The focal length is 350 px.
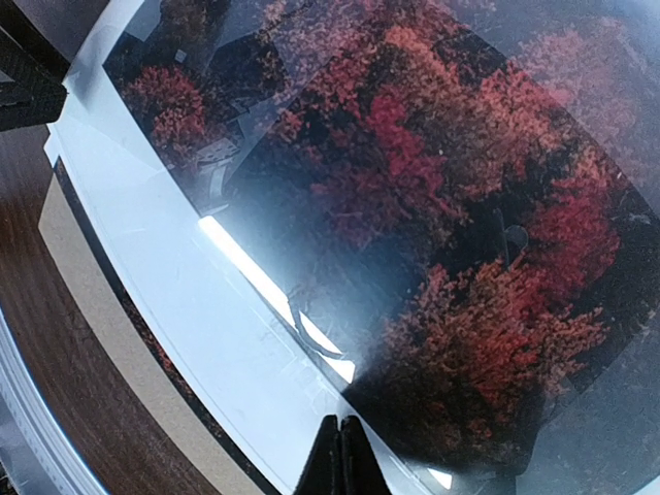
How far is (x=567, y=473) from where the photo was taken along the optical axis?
7.2 centimetres

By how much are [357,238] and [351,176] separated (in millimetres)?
16

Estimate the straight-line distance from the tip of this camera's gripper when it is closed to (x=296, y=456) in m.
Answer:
0.024

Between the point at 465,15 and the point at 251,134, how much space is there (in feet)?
0.223

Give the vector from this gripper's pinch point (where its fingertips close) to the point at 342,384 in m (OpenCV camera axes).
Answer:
(0.001, -0.015, 0.001)

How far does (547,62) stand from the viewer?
67mm

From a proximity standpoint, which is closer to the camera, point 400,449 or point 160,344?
point 400,449

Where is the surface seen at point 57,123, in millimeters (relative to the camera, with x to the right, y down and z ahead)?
(-145, -64, 134)

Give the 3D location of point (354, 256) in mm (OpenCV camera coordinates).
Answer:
(5, 3, 89)

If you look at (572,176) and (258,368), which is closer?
(572,176)

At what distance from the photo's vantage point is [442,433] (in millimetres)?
85

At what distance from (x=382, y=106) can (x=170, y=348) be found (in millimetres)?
108

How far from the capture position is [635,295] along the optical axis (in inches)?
2.55

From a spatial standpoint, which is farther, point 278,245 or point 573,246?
point 278,245

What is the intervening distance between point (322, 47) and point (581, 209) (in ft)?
0.260

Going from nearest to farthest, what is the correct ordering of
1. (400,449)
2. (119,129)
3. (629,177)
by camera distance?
(629,177)
(400,449)
(119,129)

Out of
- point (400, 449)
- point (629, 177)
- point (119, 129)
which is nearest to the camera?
point (629, 177)

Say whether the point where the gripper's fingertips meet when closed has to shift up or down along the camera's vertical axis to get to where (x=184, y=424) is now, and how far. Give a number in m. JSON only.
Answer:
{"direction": "down", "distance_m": 0.018}

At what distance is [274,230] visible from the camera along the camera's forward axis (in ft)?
0.315

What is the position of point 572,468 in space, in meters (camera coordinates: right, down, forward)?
(0.070, 0.066, 0.072)

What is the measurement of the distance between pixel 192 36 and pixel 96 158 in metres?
0.067

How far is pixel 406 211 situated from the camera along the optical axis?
0.084 meters

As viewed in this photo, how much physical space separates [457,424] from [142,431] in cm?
14.5

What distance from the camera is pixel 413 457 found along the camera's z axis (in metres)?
0.088

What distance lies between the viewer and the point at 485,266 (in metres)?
0.078

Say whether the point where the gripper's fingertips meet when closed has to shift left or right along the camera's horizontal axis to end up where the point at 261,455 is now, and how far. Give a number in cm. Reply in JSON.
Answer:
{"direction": "left", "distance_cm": 2.8}

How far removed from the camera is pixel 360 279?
0.089 m
